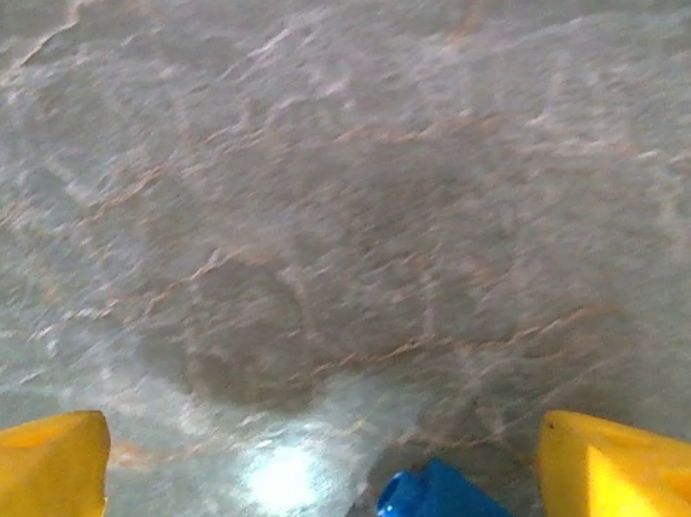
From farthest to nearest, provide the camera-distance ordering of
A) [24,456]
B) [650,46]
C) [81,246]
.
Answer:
[81,246]
[650,46]
[24,456]

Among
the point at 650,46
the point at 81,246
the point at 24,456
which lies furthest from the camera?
the point at 81,246

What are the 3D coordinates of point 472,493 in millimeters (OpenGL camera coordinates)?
(23, -42, -102)

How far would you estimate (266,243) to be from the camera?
11.0 centimetres

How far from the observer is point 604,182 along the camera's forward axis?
98mm

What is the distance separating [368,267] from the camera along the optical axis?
10.7cm

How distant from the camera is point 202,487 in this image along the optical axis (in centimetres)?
12.0

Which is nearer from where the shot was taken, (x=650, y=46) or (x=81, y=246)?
(x=650, y=46)

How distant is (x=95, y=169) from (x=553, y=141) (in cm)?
9.0

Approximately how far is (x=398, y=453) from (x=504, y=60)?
3.03 inches

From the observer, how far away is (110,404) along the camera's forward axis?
121mm

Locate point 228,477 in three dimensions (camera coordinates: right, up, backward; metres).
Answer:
(-0.025, -0.046, -0.119)

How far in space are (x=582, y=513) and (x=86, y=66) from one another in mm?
119

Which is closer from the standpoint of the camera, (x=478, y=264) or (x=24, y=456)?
(x=24, y=456)

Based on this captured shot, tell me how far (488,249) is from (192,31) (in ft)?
0.23

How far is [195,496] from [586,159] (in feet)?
0.34

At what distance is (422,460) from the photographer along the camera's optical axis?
11.1 centimetres

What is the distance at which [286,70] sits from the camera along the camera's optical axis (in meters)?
0.10

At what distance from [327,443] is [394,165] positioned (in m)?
0.06

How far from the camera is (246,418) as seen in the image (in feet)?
0.38

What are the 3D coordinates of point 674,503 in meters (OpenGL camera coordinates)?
(0.037, -0.028, -0.066)

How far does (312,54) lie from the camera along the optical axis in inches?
4.05
